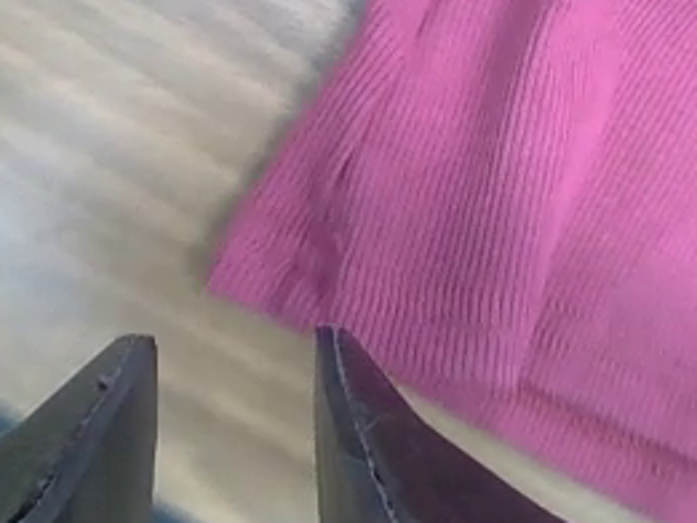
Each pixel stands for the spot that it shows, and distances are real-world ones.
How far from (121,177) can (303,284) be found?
0.041 metres

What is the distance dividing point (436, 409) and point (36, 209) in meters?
0.089

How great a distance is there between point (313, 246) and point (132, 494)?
0.306 ft

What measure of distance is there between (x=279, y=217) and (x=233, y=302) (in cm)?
1.9

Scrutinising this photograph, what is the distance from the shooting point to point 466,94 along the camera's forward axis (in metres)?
0.203

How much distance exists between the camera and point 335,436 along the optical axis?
4.26 inches

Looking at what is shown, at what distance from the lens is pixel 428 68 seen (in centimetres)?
20.0

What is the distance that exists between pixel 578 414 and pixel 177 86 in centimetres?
10.4

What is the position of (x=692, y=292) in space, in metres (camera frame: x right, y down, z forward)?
(0.068, 0.006, 0.215)

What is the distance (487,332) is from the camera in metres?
0.214

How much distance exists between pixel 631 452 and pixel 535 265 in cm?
4.5

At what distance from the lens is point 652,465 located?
223mm

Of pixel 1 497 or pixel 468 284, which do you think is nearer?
pixel 1 497

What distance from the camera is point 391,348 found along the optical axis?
213mm

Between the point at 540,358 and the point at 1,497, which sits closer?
the point at 1,497

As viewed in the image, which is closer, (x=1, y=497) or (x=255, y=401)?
(x=1, y=497)

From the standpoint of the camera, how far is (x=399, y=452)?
100 millimetres

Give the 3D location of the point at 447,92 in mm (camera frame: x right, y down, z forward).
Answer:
(19, -32, 202)

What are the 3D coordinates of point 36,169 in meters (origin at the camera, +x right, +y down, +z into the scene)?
(-0.061, -0.018, 0.201)

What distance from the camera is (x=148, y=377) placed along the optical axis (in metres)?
0.136

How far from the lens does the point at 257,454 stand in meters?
0.216
